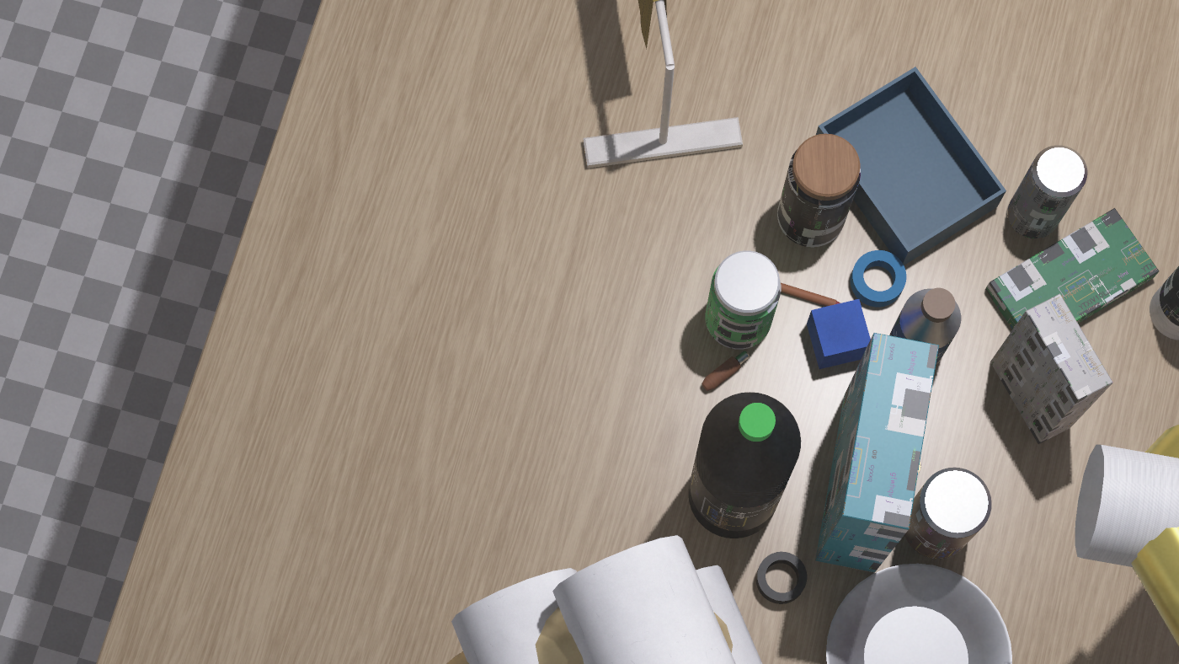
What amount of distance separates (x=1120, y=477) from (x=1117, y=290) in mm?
477

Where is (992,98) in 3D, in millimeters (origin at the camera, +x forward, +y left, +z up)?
(2220, -415, 241)

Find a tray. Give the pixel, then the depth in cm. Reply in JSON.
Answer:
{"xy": [914, 166], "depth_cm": 219.6}

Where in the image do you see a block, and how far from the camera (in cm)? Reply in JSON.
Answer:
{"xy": [838, 333], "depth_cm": 210.1}

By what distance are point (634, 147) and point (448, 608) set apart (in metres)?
0.502

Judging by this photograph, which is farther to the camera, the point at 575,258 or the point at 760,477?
the point at 575,258

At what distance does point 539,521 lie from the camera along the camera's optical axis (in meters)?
2.099

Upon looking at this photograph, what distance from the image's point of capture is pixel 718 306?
2044 mm

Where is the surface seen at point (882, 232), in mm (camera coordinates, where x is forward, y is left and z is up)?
(2164, -294, 99)

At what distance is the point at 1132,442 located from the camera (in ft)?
6.959

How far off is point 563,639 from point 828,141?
0.629 meters

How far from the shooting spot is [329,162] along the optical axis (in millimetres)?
2200

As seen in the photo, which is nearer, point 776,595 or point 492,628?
point 492,628

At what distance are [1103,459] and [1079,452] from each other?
0.415 metres

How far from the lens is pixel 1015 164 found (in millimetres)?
2200

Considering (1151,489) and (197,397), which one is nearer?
(1151,489)

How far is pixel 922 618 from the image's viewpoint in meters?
2.070

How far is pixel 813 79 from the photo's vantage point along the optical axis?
7.299 feet

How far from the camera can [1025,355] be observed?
6.658 feet
